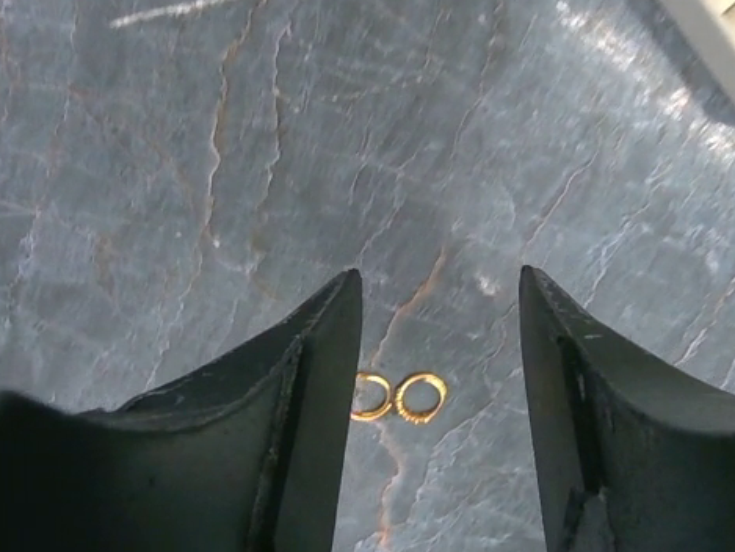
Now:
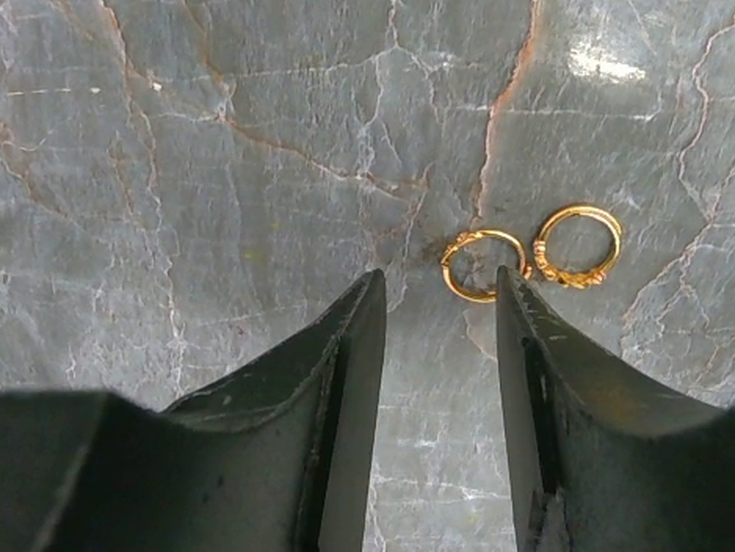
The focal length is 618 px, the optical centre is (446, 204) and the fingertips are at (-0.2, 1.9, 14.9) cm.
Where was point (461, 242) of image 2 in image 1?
[356, 379]
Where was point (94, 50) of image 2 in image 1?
[190, 214]
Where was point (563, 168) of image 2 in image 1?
[424, 351]
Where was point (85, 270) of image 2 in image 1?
[104, 336]
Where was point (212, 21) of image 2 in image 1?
[267, 221]
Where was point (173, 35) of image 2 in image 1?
[241, 221]
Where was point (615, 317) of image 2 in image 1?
[429, 447]
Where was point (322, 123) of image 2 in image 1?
[303, 291]
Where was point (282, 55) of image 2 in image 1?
[297, 250]
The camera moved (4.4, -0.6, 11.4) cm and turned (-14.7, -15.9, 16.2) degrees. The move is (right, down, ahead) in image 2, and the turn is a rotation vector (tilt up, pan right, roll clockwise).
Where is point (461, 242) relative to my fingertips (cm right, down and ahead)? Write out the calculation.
Same point in image 1: (356, 379)
Lens distortion: small
With the camera's turn undone = (356, 379) rotated by (14.7, 15.9, -16.2) degrees = (556, 211)
Parallax in x = 556 − 461 = 95 px
Pixels from centre = 556 − 446 = 110 px
Depth = (focal length × move right − pixels from centre × move ahead) / parallax = (618 × 4.4 − 110 × 11.4) / 95 = (2719.2 − 1254) / 95 = 1465.2 / 95 = 15.4 cm
Right of the camera = (x − centre x) × depth / focal length = (461 − 446) × 15.4 / 618 = 0.4 cm
Down from the camera = (y − centre y) × depth / focal length = (242 − 204) × 15.4 / 618 = 0.9 cm
Offset = (right, down, depth) − fingertips = (0.4, 0.9, 15.4) − (-0.2, 1.9, 14.9) = (0.6, -1.0, 0.5) cm
Between the fingers? maybe
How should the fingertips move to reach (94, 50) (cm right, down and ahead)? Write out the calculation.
Same point in image 1: (190, 214)
Lens distortion: small
With the camera's turn undone = (190, 214) rotated by (14.7, 15.9, -16.2) degrees = (361, 103)
Parallax in x = 361 − 94 = 267 px
Pixels from centre = 361 − 446 = -85 px
Depth = (focal length × move right − pixels from centre × move ahead) / parallax = (618 × 4.4 − (-85) × 11.4) / 267 = (2719.2 − (-969)) / 267 = 3688.2 / 267 = 13.8 cm
Right of the camera ≈ -8.0 cm
Down from the camera ≈ -3.5 cm
Offset = (right, down, depth) − fingertips = (-8.0, -3.5, 13.8) − (-0.2, 1.9, 14.9) = (-7.8, -5.4, -1.1) cm
Between the fingers? no
